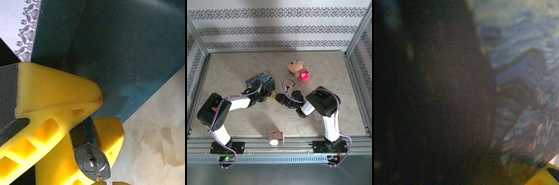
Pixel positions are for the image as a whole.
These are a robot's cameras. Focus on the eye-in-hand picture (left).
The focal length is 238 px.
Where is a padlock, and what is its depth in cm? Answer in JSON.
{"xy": [91, 161], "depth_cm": 10.6}
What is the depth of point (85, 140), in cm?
10.5
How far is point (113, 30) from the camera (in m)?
0.10
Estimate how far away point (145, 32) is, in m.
0.10
